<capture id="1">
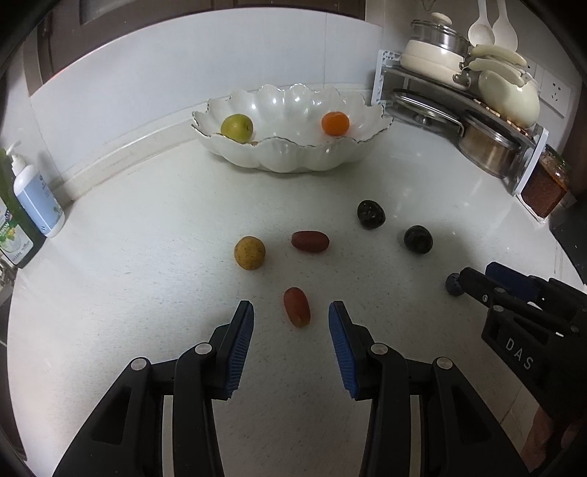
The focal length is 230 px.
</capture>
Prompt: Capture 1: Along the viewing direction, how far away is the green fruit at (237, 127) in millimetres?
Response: 279

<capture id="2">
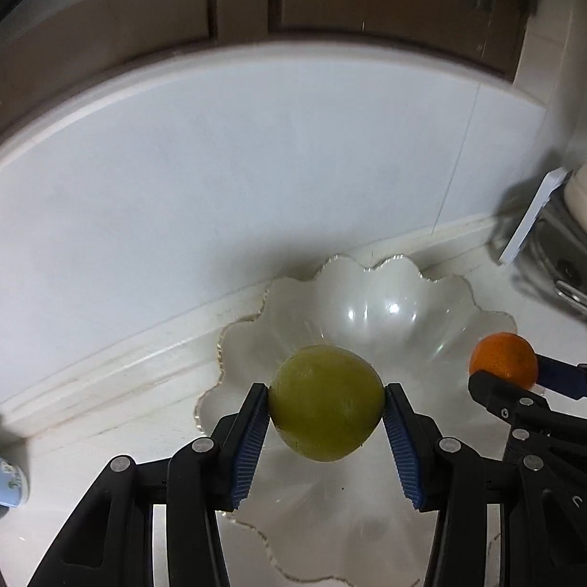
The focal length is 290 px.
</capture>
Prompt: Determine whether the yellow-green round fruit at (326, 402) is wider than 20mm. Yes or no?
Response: yes

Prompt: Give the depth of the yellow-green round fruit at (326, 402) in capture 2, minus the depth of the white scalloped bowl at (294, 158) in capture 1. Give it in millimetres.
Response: -119

